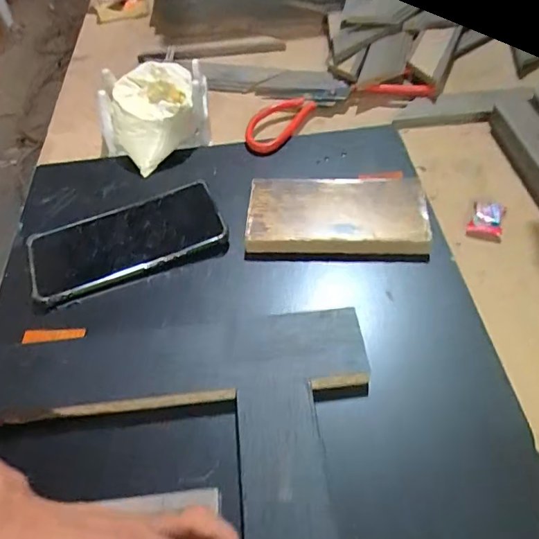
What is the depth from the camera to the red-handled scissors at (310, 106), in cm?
51.8
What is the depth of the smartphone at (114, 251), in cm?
41.7
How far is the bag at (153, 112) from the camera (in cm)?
50.5
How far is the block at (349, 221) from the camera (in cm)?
41.9
